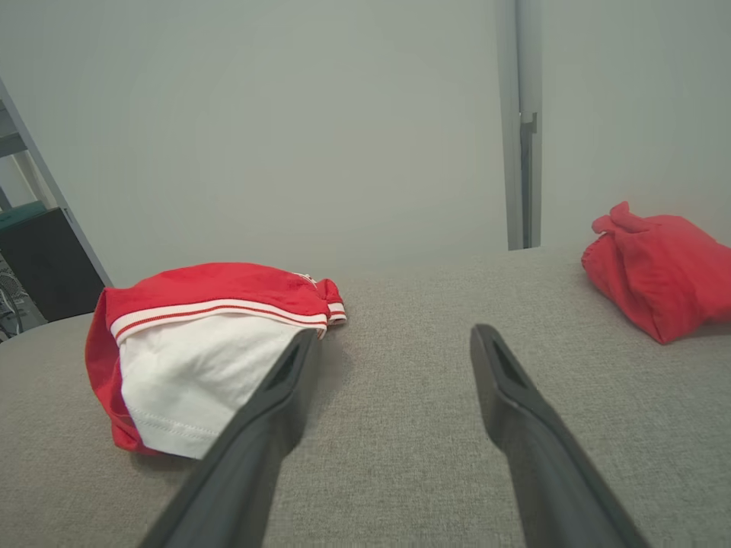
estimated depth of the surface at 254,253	34.0 inches.
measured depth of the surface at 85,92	30.5 inches.
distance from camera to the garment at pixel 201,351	9.2 inches.
